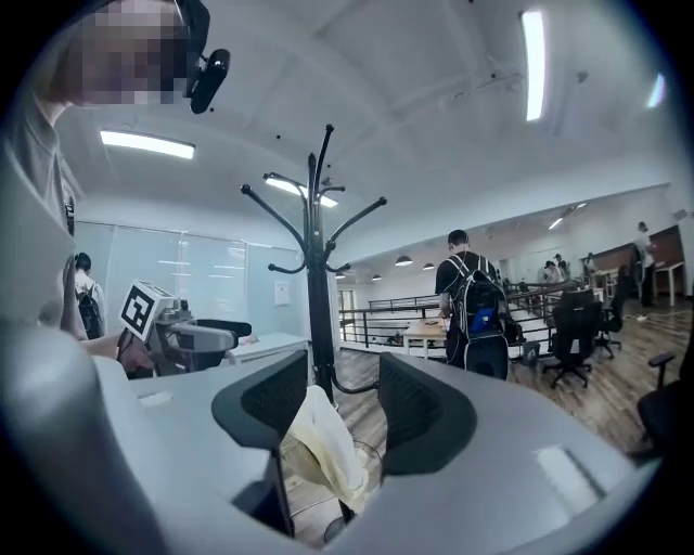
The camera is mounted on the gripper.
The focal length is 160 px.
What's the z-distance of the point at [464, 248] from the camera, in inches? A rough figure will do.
approximately 45 inches

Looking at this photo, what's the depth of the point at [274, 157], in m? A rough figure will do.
approximately 2.22 meters

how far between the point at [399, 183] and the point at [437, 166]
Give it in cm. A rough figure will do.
approximately 82 centimeters

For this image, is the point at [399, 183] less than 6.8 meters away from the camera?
yes

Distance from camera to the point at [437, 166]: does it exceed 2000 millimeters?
yes

